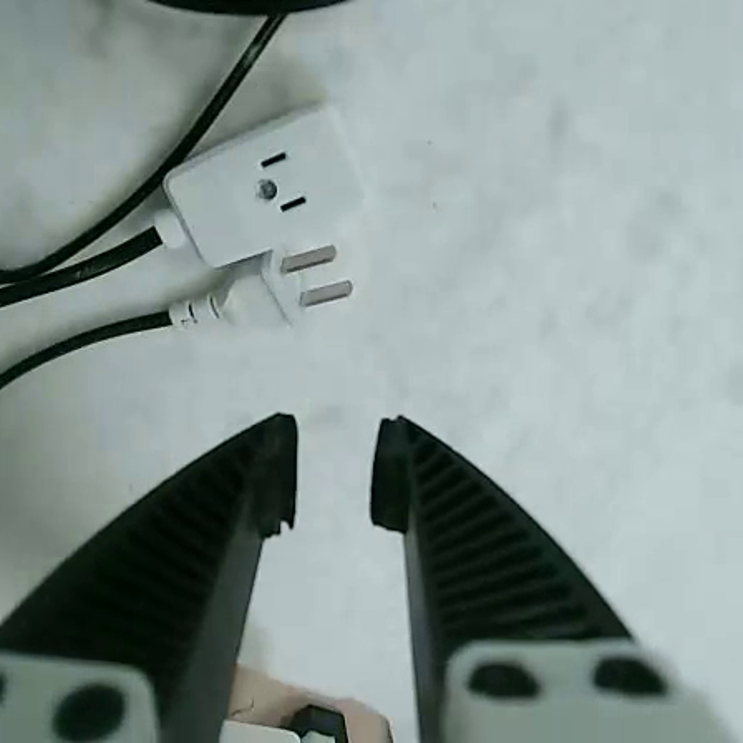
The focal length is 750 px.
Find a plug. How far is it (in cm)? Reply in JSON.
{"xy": [254, 194], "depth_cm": 19.3}
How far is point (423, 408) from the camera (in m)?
0.234
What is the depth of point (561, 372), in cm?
23.1
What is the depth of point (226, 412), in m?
0.233
